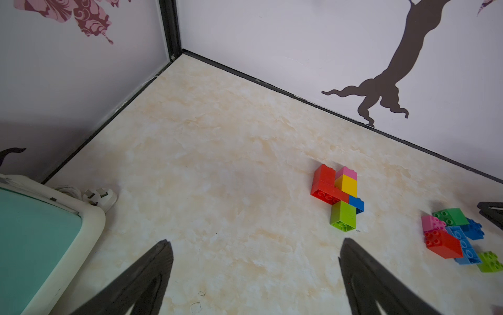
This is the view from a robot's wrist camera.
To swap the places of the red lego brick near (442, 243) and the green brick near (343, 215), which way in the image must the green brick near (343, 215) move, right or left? right
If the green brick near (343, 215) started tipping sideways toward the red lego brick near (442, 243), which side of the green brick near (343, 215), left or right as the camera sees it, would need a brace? right
